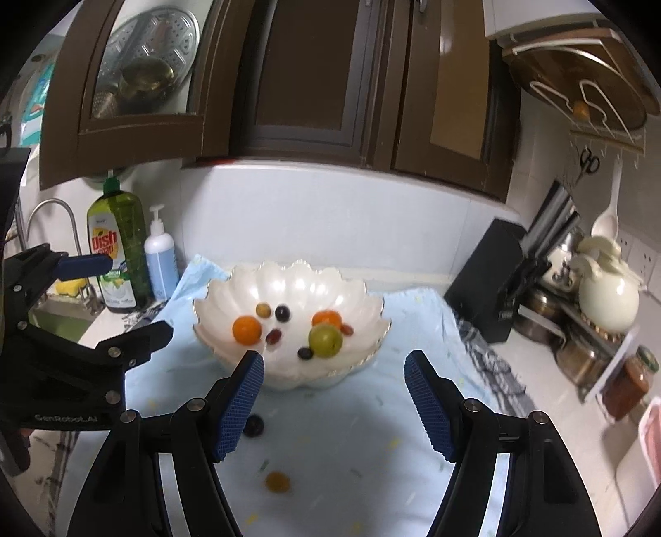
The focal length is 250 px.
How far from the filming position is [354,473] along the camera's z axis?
0.693 ft

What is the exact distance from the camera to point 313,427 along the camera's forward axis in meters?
0.26

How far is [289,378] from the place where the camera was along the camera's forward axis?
24.4 cm

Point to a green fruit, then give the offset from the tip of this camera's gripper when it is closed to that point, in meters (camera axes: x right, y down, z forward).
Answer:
(326,339), offset (-0.012, 0.038, 0.210)

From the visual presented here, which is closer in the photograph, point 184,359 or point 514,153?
point 184,359

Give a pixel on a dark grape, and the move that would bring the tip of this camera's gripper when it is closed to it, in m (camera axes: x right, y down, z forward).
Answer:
[253, 425], offset (-0.088, 0.115, 0.104)

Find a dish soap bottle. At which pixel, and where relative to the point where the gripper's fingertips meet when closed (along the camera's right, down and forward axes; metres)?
(117, 252), offset (-0.368, -0.091, 0.185)

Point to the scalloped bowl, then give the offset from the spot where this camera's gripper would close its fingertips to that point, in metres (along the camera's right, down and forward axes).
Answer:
[364,298], offset (0.050, -0.013, 0.298)

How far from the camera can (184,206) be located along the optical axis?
40.7 centimetres

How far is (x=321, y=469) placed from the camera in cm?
21.3

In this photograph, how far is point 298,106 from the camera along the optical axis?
0.48 meters

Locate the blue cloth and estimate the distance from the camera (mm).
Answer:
[372, 433], 258 mm

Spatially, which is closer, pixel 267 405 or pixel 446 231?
pixel 267 405

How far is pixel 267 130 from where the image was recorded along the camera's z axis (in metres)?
0.49

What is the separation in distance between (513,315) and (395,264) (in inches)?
10.94

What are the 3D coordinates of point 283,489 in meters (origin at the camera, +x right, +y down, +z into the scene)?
(-0.048, 0.196, 0.181)

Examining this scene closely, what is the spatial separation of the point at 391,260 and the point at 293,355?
11.76 inches

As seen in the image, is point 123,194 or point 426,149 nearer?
point 123,194

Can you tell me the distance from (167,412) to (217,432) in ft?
0.85

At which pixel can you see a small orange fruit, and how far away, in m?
[277, 481], 0.183 m

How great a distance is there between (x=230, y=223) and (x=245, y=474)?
0.41 m

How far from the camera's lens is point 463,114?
454mm

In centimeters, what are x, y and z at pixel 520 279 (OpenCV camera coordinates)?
(32.4, -0.7, 35.6)
